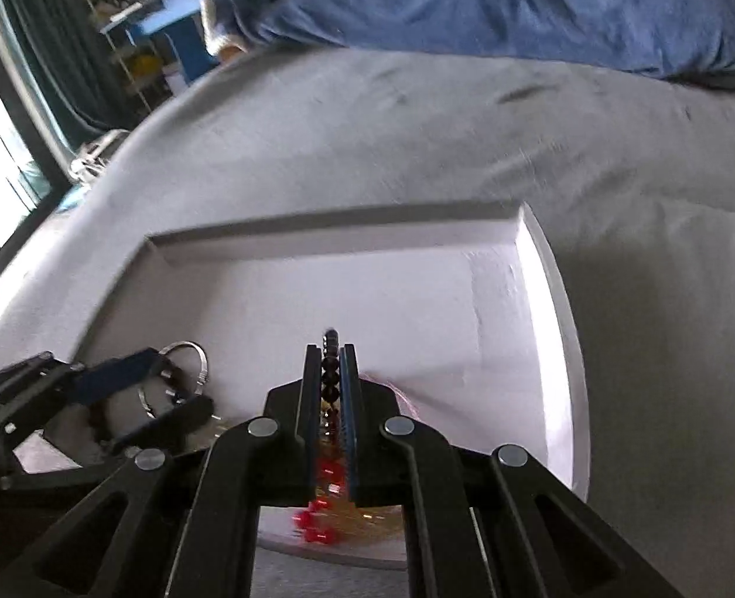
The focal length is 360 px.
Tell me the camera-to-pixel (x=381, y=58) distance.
0.589 m.
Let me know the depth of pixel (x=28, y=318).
0.270 m.
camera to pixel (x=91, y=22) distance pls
1.026 m.
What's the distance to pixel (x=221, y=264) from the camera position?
0.268 m.
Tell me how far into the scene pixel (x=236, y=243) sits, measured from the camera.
0.252 m.
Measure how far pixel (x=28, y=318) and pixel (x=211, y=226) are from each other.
0.275 m.
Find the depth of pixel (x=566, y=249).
0.224 m.
